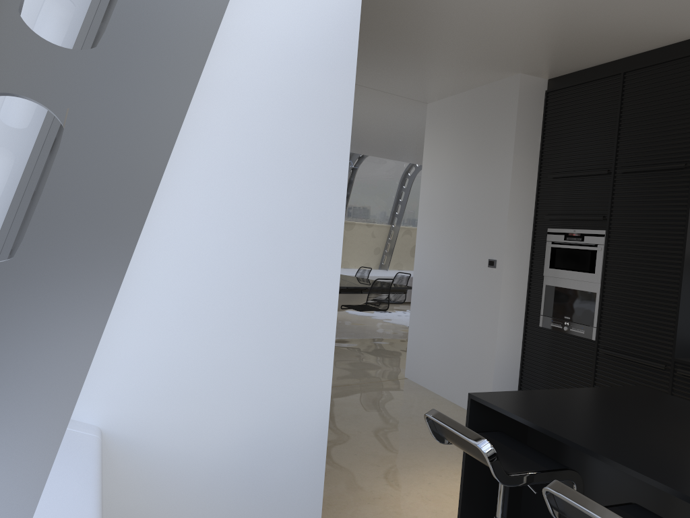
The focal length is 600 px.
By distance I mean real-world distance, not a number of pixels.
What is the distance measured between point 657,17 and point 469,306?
8.87ft

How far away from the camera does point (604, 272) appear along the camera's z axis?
435 cm

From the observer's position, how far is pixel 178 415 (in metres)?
2.51

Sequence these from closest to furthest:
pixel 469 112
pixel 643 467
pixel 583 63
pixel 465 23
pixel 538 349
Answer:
pixel 643 467 < pixel 465 23 < pixel 583 63 < pixel 538 349 < pixel 469 112

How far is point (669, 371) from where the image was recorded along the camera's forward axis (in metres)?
3.83

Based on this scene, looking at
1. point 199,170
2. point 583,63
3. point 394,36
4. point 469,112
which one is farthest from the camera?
point 469,112

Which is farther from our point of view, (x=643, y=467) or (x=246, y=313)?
(x=246, y=313)

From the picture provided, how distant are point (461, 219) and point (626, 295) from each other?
1.76 m

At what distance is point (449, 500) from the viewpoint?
3446mm

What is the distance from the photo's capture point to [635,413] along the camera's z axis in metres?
2.40

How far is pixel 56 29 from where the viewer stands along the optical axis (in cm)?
152

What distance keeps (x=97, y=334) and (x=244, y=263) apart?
69.3 inches

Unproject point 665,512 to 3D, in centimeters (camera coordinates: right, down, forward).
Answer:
(108, 85, 202)

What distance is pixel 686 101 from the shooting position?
3.84m

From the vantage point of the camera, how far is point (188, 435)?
2535mm

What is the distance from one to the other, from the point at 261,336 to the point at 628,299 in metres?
2.79

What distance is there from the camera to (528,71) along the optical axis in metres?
4.84

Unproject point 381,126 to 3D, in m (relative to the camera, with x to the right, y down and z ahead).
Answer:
(0.48, -1.72, 7.77)

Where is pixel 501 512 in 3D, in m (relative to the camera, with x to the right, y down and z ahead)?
(0.57, 0.92, 2.18)

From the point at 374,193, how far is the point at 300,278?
10.2 meters

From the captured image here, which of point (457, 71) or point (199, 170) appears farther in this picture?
point (457, 71)

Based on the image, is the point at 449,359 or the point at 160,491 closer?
the point at 160,491

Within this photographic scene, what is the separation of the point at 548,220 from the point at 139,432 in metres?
3.66
